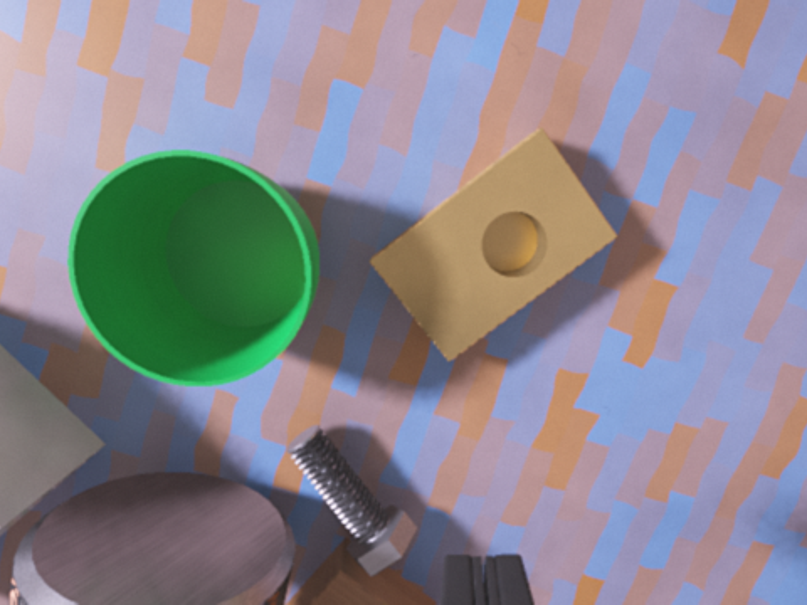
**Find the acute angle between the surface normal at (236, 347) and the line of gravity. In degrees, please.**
around 81 deg

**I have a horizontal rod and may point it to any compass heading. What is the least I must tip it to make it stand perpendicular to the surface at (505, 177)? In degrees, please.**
around 90 deg

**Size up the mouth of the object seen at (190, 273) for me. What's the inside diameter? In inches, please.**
around 2.7 inches

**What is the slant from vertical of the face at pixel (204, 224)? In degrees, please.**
around 90 deg

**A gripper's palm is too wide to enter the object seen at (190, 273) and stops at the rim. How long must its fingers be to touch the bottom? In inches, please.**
around 1.9 inches

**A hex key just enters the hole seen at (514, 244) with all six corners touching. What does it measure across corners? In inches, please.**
around 0.9 inches

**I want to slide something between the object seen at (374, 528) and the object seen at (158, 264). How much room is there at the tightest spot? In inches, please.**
around 1.5 inches

